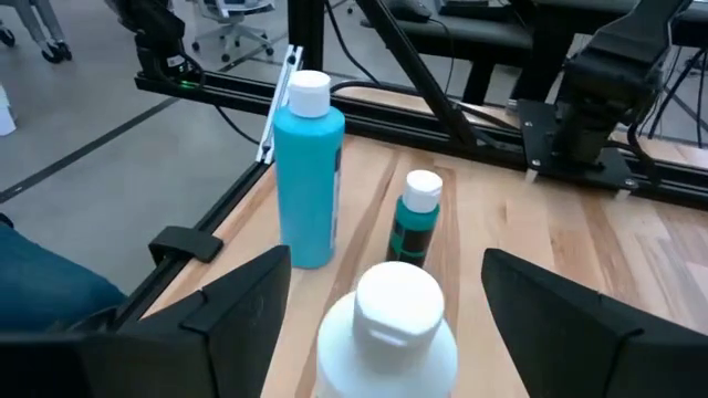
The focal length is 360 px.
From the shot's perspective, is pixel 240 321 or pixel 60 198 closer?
pixel 240 321

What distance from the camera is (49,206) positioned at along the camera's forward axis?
1.49 meters

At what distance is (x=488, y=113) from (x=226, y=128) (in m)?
1.80

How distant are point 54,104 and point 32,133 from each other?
0.35 metres

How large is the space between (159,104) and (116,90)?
0.38 meters

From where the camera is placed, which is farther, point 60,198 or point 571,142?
point 60,198

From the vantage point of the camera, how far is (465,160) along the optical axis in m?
0.48

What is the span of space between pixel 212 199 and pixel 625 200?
5.011 ft

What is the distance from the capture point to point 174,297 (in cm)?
28.8

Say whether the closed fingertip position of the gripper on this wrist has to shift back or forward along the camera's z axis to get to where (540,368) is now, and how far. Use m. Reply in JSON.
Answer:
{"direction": "back", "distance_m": 0.031}

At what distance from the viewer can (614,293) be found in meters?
0.32

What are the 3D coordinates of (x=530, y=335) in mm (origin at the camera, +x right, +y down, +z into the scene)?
(40, 31, 81)

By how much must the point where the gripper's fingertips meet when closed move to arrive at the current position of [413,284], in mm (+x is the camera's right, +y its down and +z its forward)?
(7, 7, 1)

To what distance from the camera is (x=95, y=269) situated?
4.188ft

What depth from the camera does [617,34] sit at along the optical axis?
0.37 metres

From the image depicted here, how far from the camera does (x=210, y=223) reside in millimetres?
355

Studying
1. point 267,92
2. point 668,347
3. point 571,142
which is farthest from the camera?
point 267,92

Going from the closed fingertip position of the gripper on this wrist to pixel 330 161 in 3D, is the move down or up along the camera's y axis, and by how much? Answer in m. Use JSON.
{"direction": "up", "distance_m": 0.045}

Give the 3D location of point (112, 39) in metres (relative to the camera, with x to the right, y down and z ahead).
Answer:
(-2.071, -1.378, 3.056)

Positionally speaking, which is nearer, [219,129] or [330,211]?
[330,211]

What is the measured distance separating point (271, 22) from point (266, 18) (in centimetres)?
9.5

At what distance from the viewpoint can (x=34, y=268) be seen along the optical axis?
23.53 inches

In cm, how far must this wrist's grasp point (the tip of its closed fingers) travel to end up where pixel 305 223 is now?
18.5

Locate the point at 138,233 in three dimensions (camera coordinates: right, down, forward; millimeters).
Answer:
(-856, 134, 1424)

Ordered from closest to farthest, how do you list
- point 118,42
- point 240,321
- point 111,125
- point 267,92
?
point 240,321 < point 267,92 < point 111,125 < point 118,42

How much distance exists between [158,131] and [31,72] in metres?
1.28

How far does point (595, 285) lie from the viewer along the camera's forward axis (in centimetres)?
32.9
